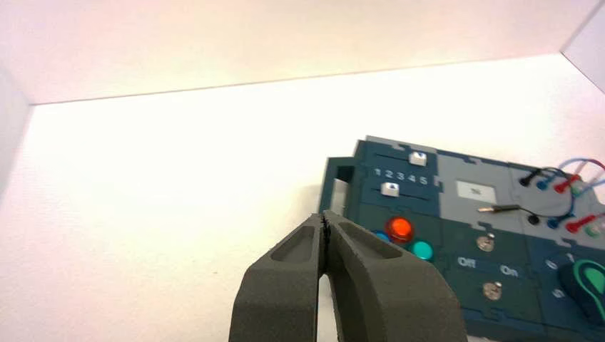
Input: The spot at pixel (249, 119) vs the red-orange button at pixel (400, 229): is the first one farther from the camera? (yes/no)
Output: yes
Input: The spot at pixel (46, 132) vs the teal button at pixel (422, 249): is the first one farther from the camera? (yes/no)
Output: yes
Input: The spot at pixel (22, 96) vs the spot at pixel (530, 296): is the first one farther from the camera? (yes/no)
Output: yes
Input: The spot at pixel (376, 81) vs the spot at pixel (50, 23): is the first one farther from the camera? (yes/no)
Output: yes
Input: how far away is the spot at pixel (409, 102) from the camera in this shot
In cm, please. Just the number.
Output: 60
